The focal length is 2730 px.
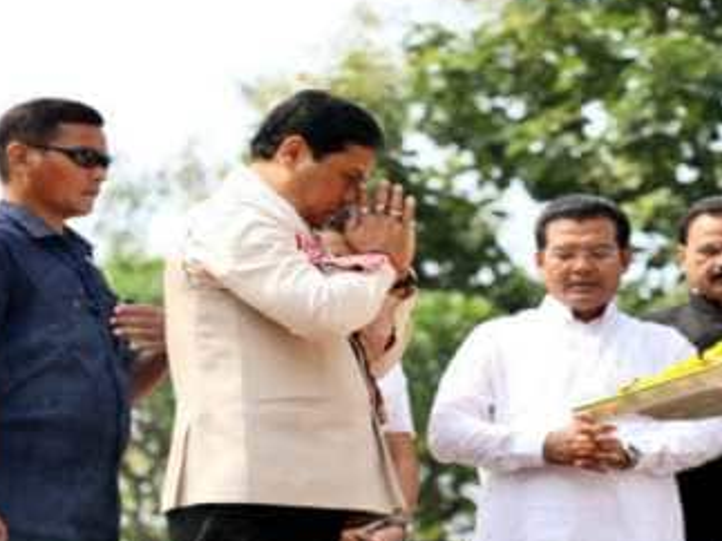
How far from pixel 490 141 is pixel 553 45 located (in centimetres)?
80

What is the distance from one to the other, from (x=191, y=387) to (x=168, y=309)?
234 mm

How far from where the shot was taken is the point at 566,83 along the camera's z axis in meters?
17.4

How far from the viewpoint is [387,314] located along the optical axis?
5905mm

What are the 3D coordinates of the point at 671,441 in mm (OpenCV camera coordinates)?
(755, 416, 6616)

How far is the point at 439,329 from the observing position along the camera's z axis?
1661cm

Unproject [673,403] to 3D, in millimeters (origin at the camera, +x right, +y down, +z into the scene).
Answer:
(592, 252, 5148)

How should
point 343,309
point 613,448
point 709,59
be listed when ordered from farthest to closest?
1. point 709,59
2. point 613,448
3. point 343,309

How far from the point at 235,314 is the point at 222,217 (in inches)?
7.5

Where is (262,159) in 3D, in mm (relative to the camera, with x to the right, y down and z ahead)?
(-198, -223, 5516)

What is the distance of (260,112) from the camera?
20805 millimetres

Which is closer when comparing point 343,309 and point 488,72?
point 343,309

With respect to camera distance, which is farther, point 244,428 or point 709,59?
point 709,59

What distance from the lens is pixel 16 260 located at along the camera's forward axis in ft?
18.6

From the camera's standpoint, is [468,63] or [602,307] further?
[468,63]

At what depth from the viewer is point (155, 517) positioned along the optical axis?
17270 mm

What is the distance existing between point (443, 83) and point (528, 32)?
0.66 meters

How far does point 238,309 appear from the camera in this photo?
17.7 ft

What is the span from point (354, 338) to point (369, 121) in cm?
55

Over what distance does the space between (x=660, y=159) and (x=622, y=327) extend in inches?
398

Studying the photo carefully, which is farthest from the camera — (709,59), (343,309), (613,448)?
(709,59)

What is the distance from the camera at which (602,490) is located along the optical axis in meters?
6.65

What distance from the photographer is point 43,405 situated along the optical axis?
5.63m
